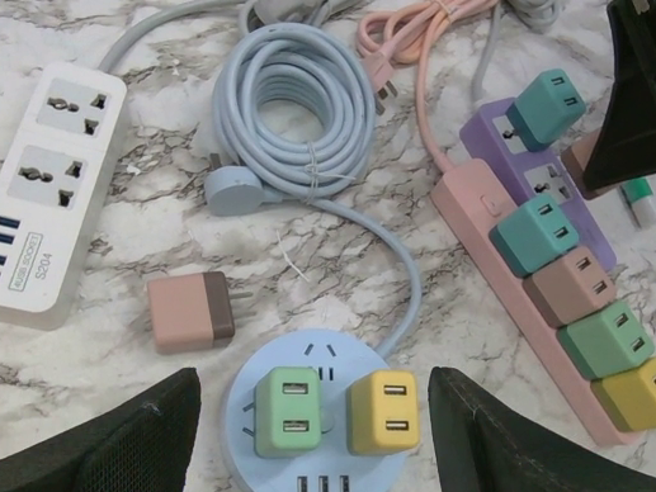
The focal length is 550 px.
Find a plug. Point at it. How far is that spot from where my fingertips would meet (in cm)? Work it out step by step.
Where the fingertips would meet: at (314, 379), depth ≈ 14.9 cm
Plug: at (643, 398), depth ≈ 34.0 cm
Ahead = object depth − fingertip depth = 34.0 − 14.9 = 19.1 cm
Right of the fingertips ≈ 19.6 cm
Down from the fingertips ≈ 3.6 cm
Distance = √(ahead² + right² + down²) = √(19.1² + 19.6² + 3.6²) = 27.6 cm
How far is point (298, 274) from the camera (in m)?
0.37
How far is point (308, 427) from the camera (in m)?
0.26
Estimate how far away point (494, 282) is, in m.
0.40
